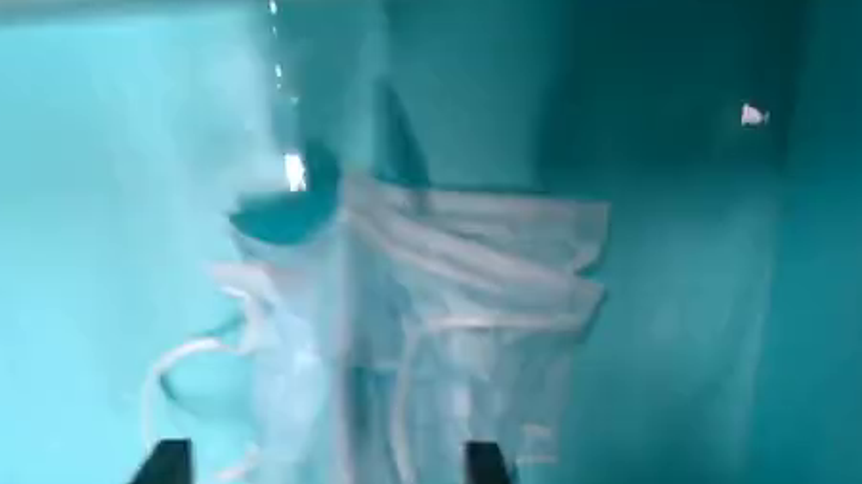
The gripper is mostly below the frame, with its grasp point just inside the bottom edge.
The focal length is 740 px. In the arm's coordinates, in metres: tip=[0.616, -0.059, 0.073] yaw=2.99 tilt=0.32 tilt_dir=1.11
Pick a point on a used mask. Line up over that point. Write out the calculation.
Used mask: pixel (394, 374)
Spot straight below the gripper: (355, 363)
Error right in the picture: about 0.010 m
Error up in the picture: about -0.008 m
Picture right, in the arm's axes = (cos(yaw), sin(yaw)) = (cos(2.99), sin(2.99)) = (-0.989, 0.151)
Picture up, in the arm's axes = (-sin(yaw), cos(yaw)) = (-0.151, -0.989)
Move = error right * picture right + error up * picture up = 0.010 * (-0.989, 0.151) + (-0.008) * (-0.151, -0.989) = (-0.009, 0.009) m
Goal = tip + move = (0.616, -0.059) + (-0.009, 0.009) = (0.607, -0.050) m
Length of the move = sqrt((-0.009)^2 + 0.009^2) = 0.013 m
Lined up before moving (within 0.02 m)? 0.013 < 0.02, so yes
